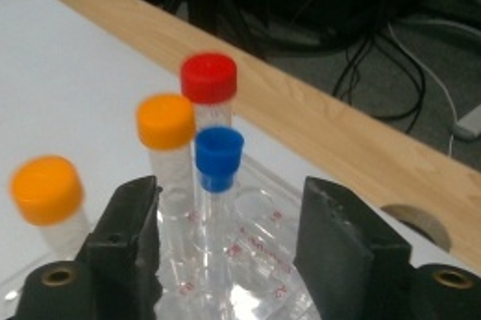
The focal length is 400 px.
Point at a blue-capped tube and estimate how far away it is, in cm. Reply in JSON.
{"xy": [221, 158], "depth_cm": 13.0}
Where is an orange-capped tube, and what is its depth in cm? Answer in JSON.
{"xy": [167, 123], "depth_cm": 13.6}
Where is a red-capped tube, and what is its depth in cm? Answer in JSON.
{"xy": [209, 78], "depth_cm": 14.1}
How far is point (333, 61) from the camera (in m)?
1.483
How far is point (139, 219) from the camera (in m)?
0.082
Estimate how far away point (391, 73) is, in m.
1.406
